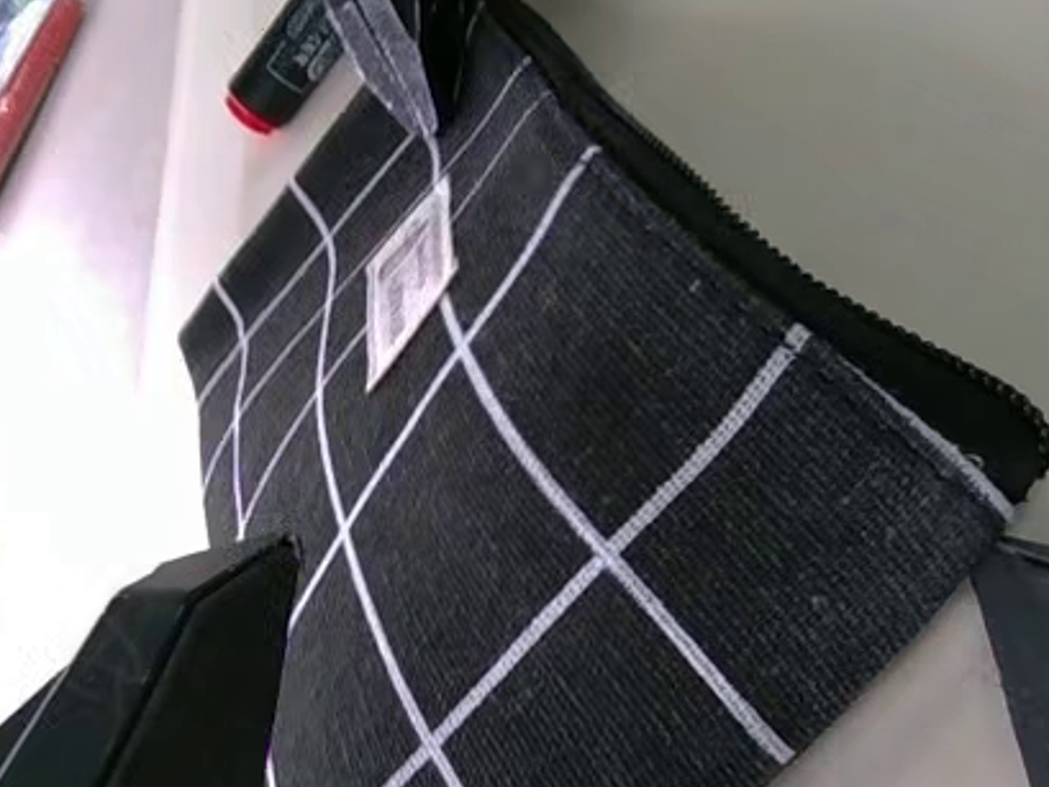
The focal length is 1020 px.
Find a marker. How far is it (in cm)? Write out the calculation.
Pixel: (275, 67)
Endpoints: (259, 42), (317, 84)
Size in pixels = √((317 - 259)² + (84 - 42)²) = 72 px
Physical size ≈ 1.8 cm
Distance = focal length · physical size / size in pixels = 1020 · 1.8 / 72 = 25.5 cm
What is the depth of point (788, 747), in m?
0.109
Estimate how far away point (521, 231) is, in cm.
16.4
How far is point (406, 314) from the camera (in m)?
0.186
